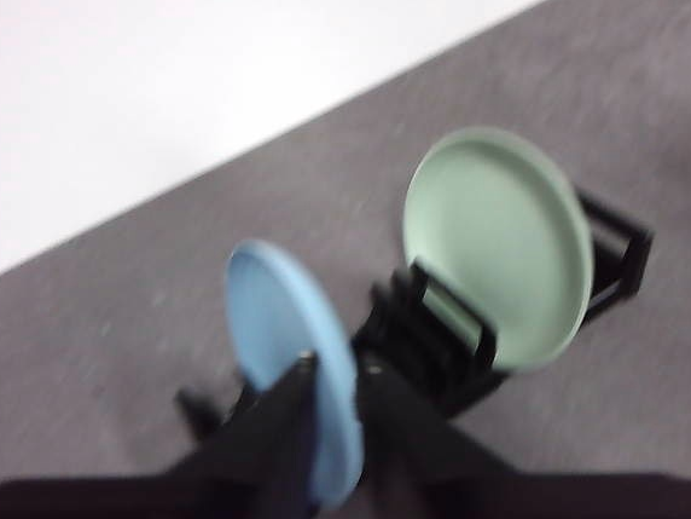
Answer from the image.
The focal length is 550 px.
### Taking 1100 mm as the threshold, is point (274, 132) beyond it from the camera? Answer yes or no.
No

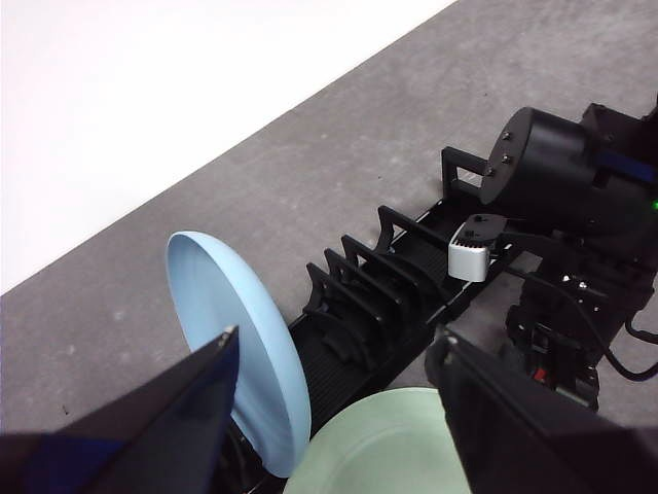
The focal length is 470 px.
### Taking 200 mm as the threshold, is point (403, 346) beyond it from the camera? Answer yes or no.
Yes

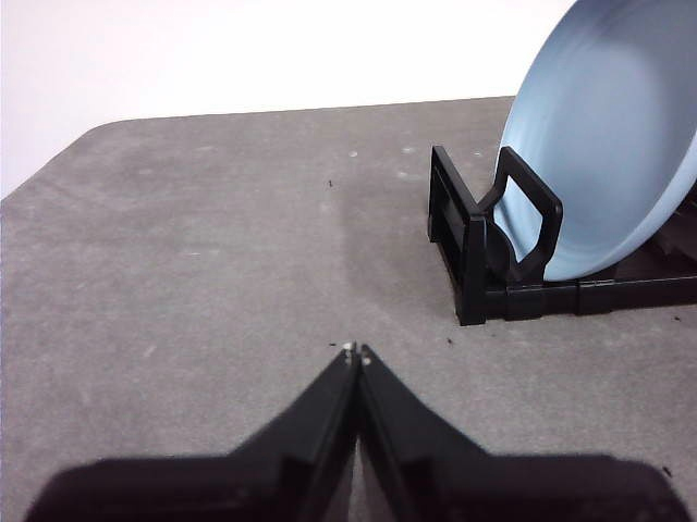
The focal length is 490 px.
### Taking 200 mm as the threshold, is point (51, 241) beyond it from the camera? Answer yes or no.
Yes

